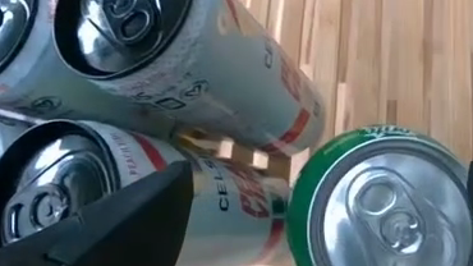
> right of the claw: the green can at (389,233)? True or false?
True
